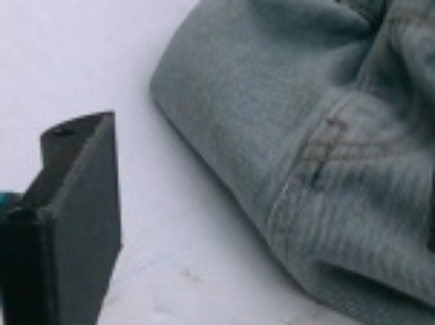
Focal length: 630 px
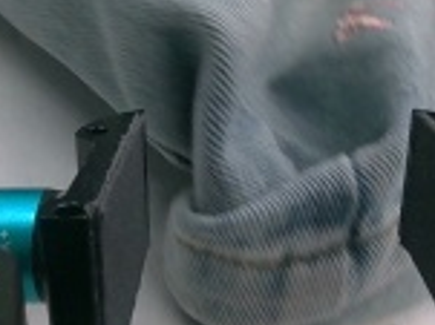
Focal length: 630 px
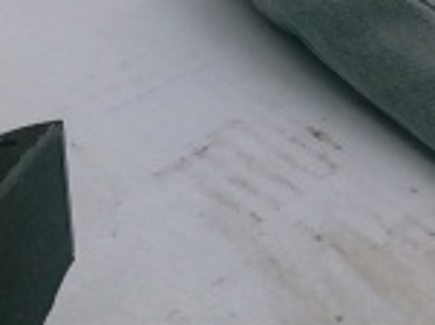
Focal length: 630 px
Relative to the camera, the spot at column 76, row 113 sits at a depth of 24.0 centimetres.
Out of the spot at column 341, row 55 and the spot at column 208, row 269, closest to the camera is the spot at column 208, row 269.
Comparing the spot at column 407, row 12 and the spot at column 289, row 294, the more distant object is the spot at column 407, row 12.
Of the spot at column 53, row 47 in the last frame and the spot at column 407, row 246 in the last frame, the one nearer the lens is the spot at column 407, row 246 in the last frame.
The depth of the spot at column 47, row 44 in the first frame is 25.1 centimetres.
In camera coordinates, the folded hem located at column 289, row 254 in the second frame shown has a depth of 11.0 centimetres.
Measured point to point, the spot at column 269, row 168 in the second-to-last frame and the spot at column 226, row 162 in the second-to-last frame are 1.3 centimetres apart.
